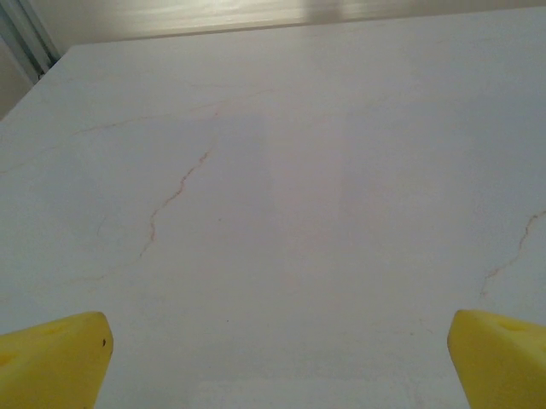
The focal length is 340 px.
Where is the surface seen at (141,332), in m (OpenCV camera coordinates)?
(-0.065, 0.063, 0.163)

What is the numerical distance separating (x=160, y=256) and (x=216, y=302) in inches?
1.82

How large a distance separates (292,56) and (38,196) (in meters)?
0.257

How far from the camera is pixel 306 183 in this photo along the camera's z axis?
0.219 meters

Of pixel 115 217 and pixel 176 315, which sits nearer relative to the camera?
pixel 176 315

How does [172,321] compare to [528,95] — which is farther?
[528,95]

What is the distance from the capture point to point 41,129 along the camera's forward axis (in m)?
0.293

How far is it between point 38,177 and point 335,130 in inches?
8.89

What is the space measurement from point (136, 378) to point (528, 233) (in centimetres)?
21.1

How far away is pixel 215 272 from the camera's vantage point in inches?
7.13

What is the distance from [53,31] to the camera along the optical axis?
1.362 feet

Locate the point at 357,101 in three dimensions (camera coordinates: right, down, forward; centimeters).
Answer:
(7.0, -8.5, 27.7)

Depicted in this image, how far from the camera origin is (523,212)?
0.620 ft

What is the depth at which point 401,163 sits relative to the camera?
0.224 m

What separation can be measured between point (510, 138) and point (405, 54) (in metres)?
0.139

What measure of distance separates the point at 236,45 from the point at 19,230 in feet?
0.906

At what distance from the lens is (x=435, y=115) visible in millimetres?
255

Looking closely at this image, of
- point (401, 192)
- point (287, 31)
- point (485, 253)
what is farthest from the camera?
point (287, 31)

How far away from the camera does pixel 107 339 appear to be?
9.3 centimetres

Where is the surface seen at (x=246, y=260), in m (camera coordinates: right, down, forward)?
(-0.015, 0.031, 0.185)

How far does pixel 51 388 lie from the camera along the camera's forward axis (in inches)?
2.81

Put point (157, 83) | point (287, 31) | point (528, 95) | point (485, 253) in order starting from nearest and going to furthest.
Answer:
point (485, 253) → point (528, 95) → point (157, 83) → point (287, 31)

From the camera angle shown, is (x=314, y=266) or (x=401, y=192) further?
(x=401, y=192)
